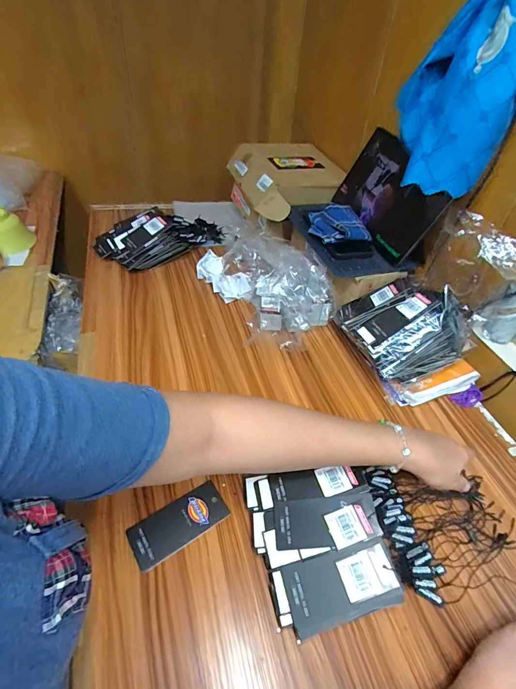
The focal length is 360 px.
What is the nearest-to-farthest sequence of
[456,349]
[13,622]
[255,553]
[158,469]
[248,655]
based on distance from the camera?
[13,622], [158,469], [248,655], [255,553], [456,349]

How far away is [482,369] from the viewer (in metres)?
0.61

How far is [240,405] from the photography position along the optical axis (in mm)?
318

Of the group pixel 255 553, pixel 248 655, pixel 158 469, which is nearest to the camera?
pixel 158 469

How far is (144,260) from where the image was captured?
744 mm

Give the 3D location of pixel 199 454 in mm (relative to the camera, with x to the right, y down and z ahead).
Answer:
(-50, 92, 300)

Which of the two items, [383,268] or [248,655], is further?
[383,268]

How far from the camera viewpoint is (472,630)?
35.7 cm

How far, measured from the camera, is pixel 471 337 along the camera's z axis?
22.79 inches

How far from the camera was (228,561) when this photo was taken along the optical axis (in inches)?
15.14

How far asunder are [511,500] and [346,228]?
0.48m

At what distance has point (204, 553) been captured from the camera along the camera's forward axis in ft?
1.28

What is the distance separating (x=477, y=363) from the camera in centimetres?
60.8

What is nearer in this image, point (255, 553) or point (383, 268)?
point (255, 553)

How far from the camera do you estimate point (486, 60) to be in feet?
1.29

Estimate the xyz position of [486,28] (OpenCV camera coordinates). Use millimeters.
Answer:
(252, -348, 393)

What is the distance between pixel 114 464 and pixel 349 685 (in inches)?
11.94

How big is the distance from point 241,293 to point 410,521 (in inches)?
18.17

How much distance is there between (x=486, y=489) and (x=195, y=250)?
71.1 cm

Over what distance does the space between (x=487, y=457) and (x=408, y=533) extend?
193 millimetres

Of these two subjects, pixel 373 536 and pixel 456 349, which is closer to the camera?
pixel 373 536

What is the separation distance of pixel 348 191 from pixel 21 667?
2.717 ft

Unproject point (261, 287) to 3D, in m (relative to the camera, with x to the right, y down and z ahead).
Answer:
(0.007, -0.107, 0.667)
